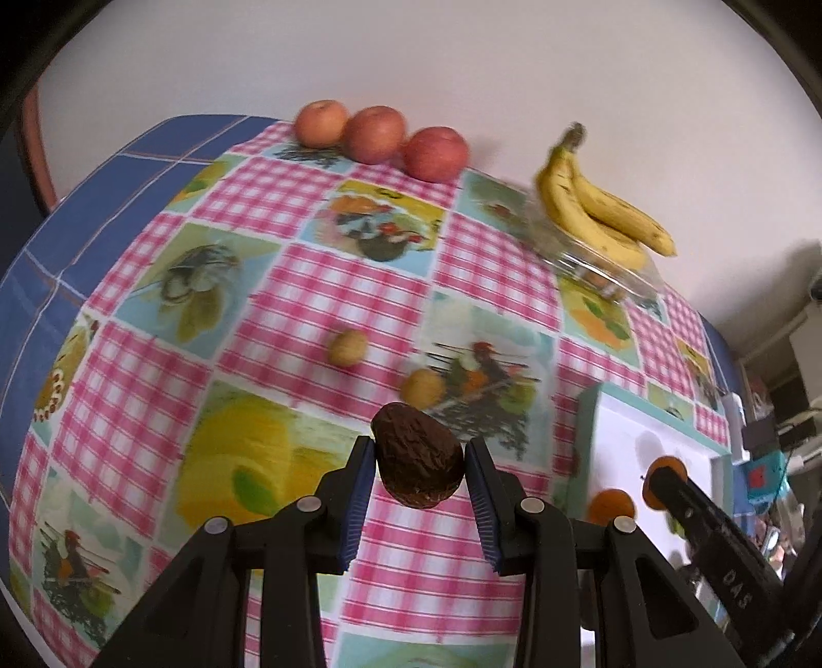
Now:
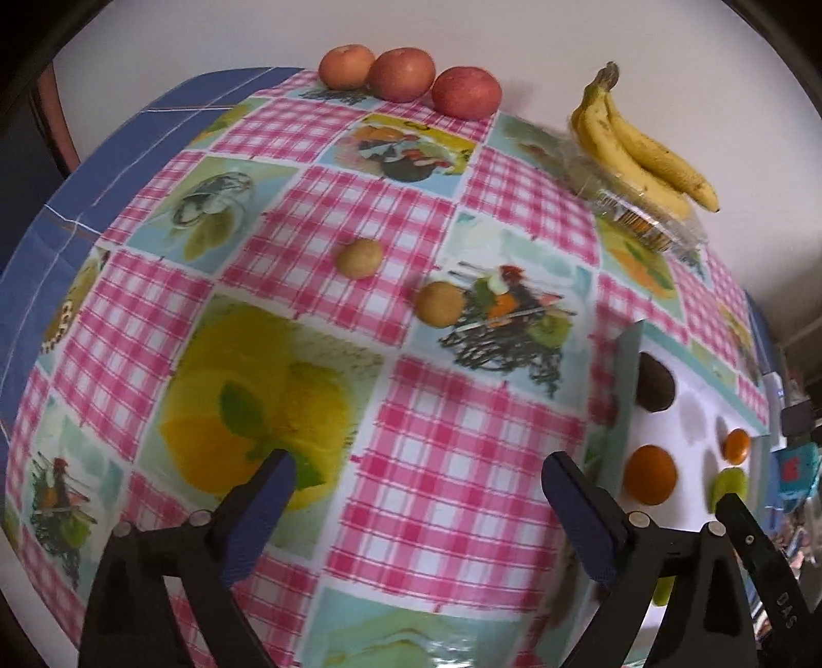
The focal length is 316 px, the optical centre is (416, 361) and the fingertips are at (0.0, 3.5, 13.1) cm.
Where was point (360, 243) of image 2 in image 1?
[347, 331]
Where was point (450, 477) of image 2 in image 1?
[440, 535]
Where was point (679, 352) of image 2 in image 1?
[635, 402]
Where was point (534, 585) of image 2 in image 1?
[515, 612]
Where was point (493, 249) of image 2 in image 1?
[465, 328]
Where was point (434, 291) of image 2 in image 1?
[417, 380]
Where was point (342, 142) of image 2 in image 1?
[321, 216]
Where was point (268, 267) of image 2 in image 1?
[263, 355]
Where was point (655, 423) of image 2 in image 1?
[614, 467]
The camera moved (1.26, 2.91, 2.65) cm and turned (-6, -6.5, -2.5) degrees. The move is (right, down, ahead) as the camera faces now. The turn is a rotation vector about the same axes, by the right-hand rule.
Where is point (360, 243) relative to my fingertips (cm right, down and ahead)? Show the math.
Match in image 1: (347, 331)
Lens distortion: too large to triangulate
Depth by eye ≈ 16.8 cm
Right of the camera ≈ -3.1 cm
Down from the camera ≈ -6.7 cm
Offset = (right, down, depth) − fingertips = (-3.1, -6.7, 16.8) − (0.0, 3.5, 13.1) = (-3.1, -10.2, 3.7) cm
Would closing now pinch that exact spot? no
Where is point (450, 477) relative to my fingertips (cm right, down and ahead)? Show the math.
Match in image 1: (440, 535)
Lens distortion: too large to triangulate
Depth by eye ≈ 15.2 cm
Right of the camera ≈ 1.8 cm
Down from the camera ≈ 5.9 cm
Offset = (right, down, depth) − fingertips = (1.8, 5.9, 15.2) − (0.0, 3.5, 13.1) = (1.8, 2.4, 2.1) cm
Would closing now pinch that exact spot? no
